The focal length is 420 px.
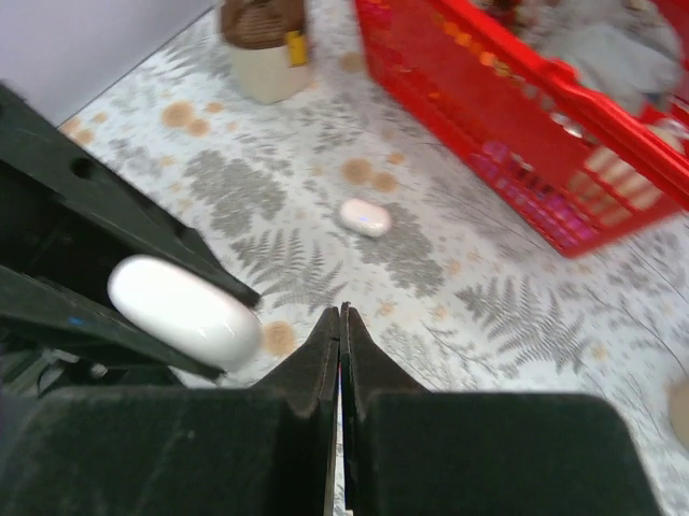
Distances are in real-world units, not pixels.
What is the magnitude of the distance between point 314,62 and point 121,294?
576mm

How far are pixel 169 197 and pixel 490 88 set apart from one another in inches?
16.52

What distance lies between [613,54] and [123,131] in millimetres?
621

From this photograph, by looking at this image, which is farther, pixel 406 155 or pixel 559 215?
pixel 406 155

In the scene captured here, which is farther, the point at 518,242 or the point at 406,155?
the point at 406,155

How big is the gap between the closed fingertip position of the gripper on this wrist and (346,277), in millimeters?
367

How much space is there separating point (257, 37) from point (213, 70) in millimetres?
166

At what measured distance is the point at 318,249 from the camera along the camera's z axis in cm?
53.0

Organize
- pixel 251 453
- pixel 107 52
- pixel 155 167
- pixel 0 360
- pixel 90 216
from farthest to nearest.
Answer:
pixel 107 52 > pixel 155 167 > pixel 0 360 > pixel 90 216 > pixel 251 453

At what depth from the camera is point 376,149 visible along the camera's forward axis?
1.865 ft

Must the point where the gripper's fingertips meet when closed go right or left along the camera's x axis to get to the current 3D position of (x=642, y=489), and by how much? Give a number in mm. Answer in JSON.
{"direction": "right", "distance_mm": 23}

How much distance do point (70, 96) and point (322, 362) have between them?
76.4 centimetres

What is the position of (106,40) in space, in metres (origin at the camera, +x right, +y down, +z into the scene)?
(-0.366, -0.341, 0.640)

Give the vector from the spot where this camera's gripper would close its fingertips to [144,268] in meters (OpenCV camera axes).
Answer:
(-0.064, -0.017, -0.011)

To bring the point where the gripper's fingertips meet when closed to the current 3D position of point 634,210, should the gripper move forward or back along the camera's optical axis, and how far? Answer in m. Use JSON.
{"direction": "forward", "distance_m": 0.194}

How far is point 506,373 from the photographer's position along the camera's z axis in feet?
1.54

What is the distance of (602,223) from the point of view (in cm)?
39.1

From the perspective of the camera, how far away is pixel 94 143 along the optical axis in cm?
60.7

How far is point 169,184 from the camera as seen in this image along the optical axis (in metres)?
0.58

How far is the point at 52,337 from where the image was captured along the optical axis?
15.8cm

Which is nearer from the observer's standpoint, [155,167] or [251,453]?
[251,453]

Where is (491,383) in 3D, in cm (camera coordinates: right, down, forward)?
(16.2, 13.4, 46.6)

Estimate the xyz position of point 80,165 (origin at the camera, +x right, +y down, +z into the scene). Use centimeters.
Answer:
(-9.9, -3.7, 15.7)

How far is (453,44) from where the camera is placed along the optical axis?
386 mm

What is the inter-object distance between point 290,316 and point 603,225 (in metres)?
0.34

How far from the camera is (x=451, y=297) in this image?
49.9cm

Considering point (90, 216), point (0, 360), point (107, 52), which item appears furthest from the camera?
point (107, 52)
